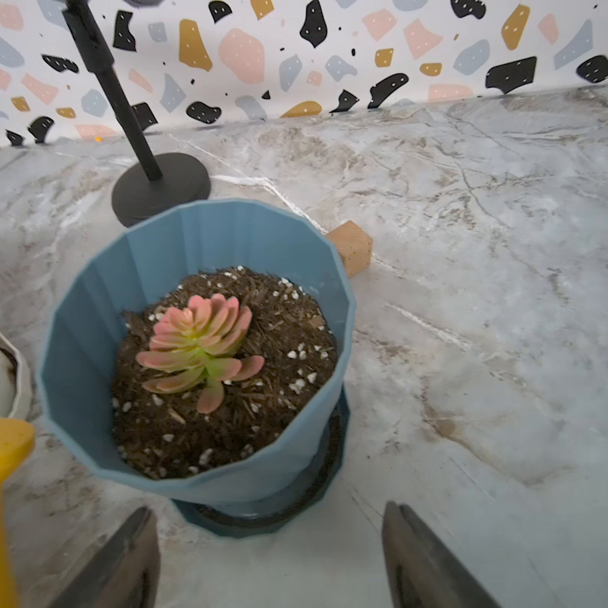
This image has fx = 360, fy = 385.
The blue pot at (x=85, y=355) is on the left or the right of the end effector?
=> left
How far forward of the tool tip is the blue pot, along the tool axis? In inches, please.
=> 3.5
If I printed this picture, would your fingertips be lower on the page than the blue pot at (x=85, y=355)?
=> yes
